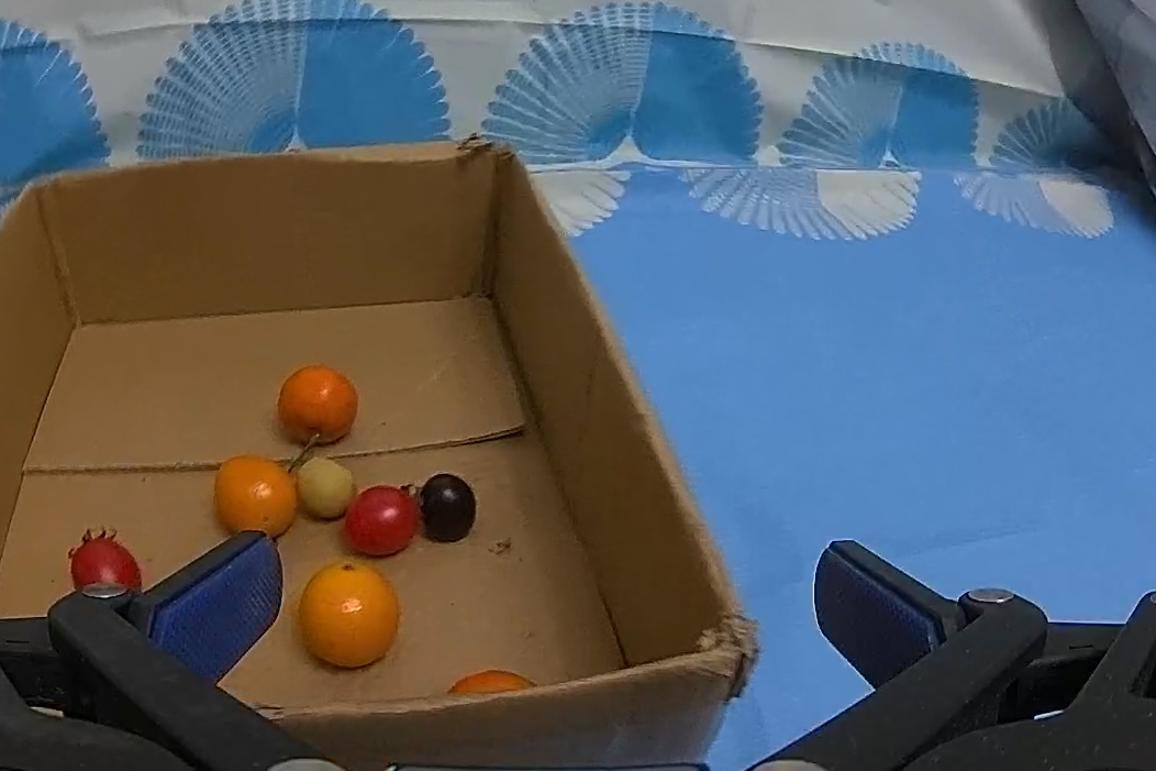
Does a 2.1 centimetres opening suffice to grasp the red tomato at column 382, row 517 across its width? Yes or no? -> no
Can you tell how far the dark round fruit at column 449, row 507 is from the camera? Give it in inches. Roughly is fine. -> 14 inches
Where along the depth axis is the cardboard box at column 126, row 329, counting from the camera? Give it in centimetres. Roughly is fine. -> 46 centimetres
